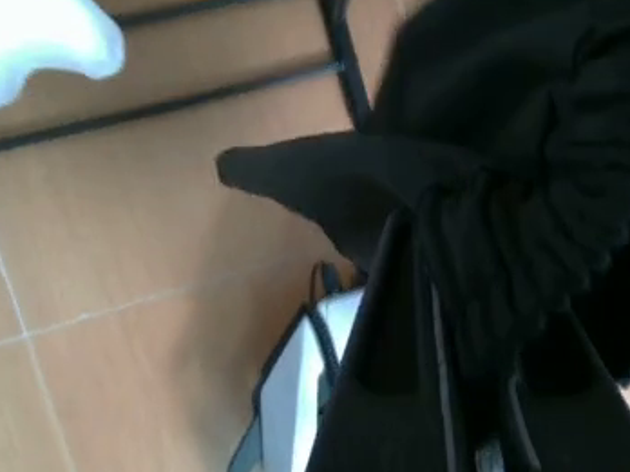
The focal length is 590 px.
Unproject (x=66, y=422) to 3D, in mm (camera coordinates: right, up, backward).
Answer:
(-436, -332, -1124)

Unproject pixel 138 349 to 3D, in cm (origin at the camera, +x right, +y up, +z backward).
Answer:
(-31.6, -20.8, -113.7)

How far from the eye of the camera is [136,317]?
3.740 feet

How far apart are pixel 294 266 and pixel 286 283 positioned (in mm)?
34

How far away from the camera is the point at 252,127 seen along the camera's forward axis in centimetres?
116.4

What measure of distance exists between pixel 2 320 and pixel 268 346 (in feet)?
1.506

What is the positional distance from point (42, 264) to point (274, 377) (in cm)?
49.6

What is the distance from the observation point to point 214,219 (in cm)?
116.1

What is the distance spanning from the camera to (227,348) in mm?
1153

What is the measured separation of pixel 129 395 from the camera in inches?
44.64

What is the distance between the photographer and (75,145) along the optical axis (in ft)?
3.752

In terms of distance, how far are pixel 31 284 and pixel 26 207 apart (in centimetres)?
13.8

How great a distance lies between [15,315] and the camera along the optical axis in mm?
1123

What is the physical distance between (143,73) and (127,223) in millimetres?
278

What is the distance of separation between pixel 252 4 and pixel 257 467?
828mm

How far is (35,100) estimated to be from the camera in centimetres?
114.0

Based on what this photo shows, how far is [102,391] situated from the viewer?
1.130m

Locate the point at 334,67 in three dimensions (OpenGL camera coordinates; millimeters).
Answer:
(39, 325, -1153)
